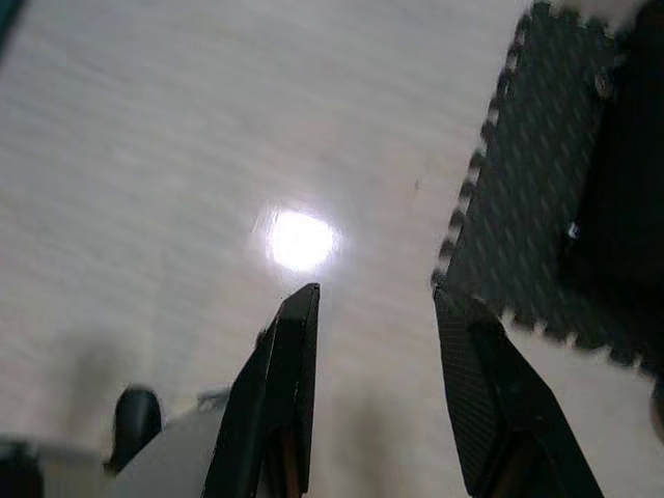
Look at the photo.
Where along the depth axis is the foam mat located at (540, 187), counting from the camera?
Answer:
That's 704 mm.
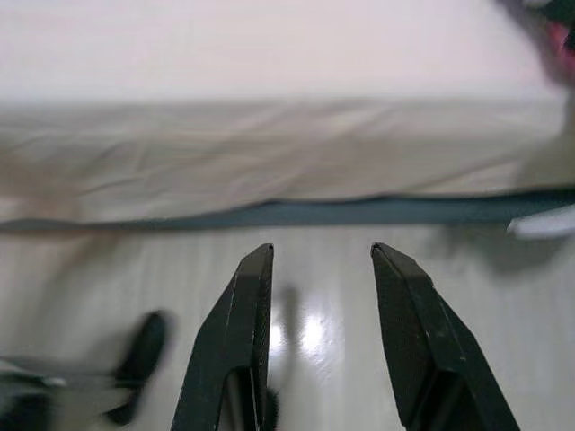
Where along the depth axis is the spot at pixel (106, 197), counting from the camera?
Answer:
That's 472 mm.
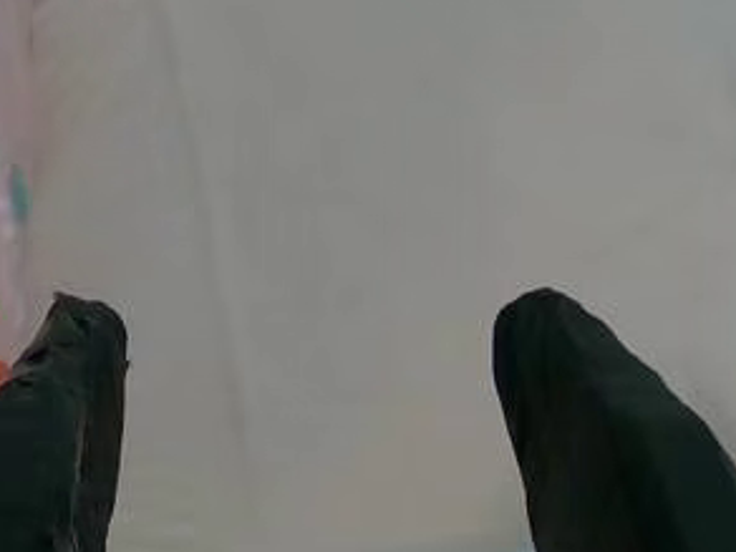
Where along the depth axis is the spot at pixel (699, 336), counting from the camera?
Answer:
That's 446 mm.
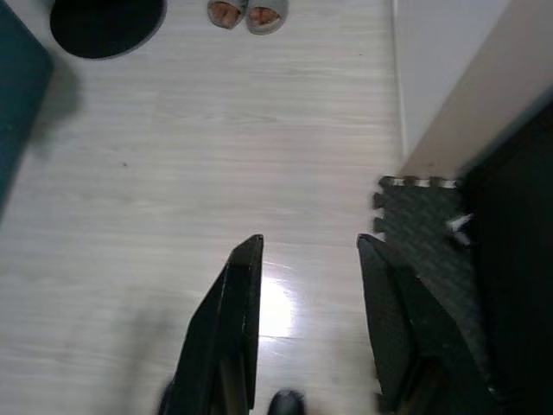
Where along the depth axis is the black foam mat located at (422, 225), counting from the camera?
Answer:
That's 734 mm.
